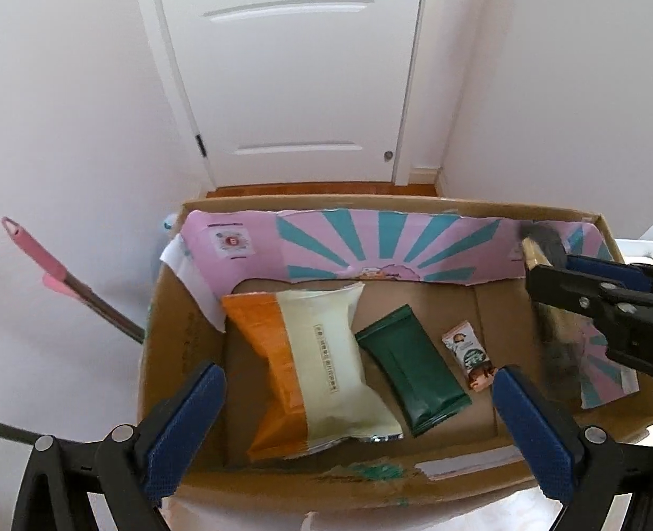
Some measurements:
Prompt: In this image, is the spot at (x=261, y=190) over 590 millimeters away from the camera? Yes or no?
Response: Yes

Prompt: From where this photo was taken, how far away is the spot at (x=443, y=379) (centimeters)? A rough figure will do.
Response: ~23 centimeters

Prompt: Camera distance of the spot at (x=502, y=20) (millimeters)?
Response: ~571 millimeters

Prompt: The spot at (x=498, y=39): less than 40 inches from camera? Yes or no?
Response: Yes

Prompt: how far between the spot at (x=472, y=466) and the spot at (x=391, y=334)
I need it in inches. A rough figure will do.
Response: ~5 inches

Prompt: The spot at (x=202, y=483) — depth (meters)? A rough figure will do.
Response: ~0.13 meters

